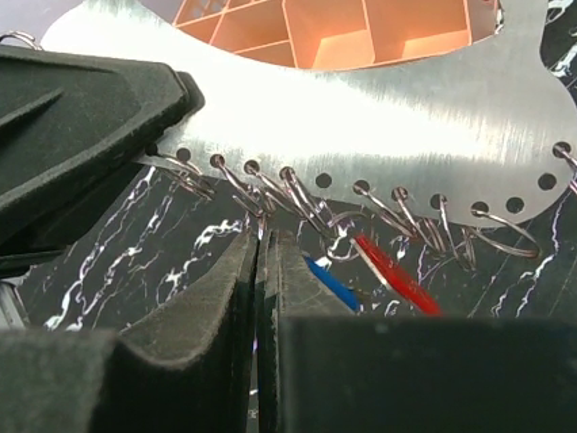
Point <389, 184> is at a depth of 15.1 cm.
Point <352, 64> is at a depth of 48.0 cm.
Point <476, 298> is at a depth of 34.5 cm.
